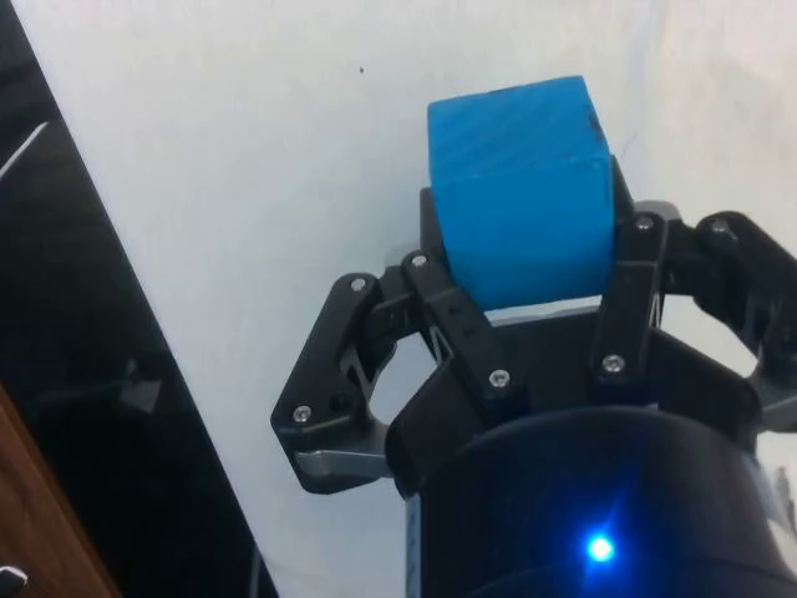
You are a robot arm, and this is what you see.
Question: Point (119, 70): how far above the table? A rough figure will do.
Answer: 0 millimetres.

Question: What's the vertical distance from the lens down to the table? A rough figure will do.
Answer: 373 millimetres.

